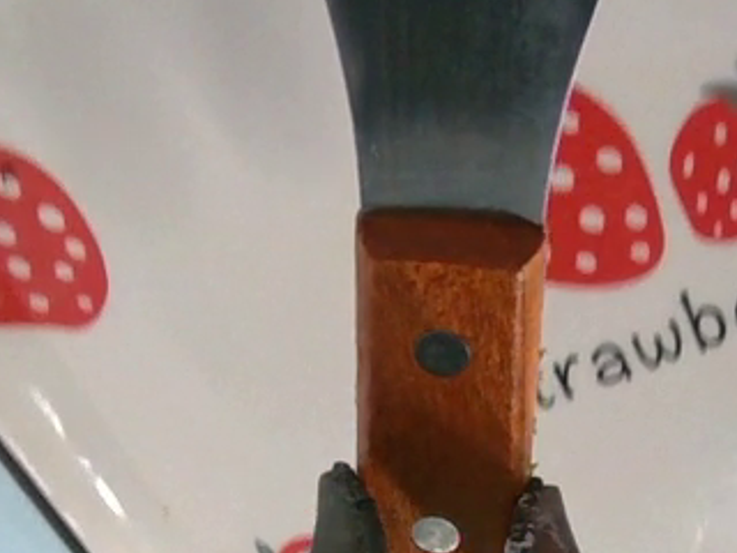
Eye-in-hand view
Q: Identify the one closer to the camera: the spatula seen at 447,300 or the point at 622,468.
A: the spatula seen at 447,300
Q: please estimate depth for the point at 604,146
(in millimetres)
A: 229 millimeters
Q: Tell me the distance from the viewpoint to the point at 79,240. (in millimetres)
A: 259 millimeters
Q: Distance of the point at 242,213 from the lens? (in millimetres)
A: 250 millimeters
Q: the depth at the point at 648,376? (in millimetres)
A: 250 millimeters
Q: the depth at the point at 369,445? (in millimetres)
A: 129 millimeters
